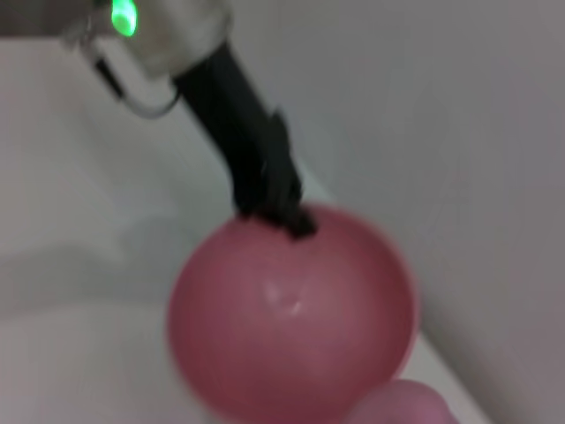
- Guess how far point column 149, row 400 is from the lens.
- roughly 15.6 in
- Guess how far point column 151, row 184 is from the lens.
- roughly 21.5 in
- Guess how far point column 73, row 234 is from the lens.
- roughly 18.8 in
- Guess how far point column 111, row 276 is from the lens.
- roughly 18.1 in
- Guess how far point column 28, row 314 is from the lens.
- roughly 16.5 in
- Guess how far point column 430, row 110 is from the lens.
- roughly 19.0 in
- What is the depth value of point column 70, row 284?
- roughly 17.5 in
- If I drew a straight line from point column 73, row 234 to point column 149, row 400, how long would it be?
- roughly 6.6 in
